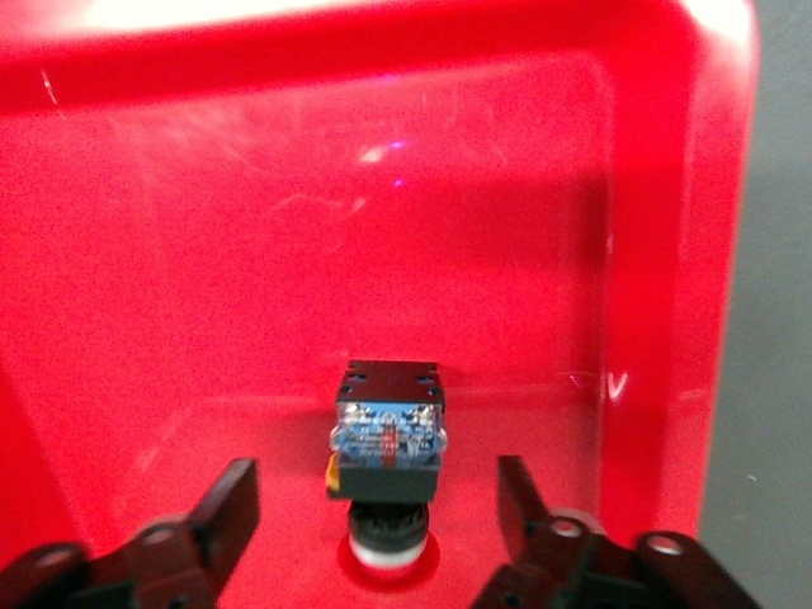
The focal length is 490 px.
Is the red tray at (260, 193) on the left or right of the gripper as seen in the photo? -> left
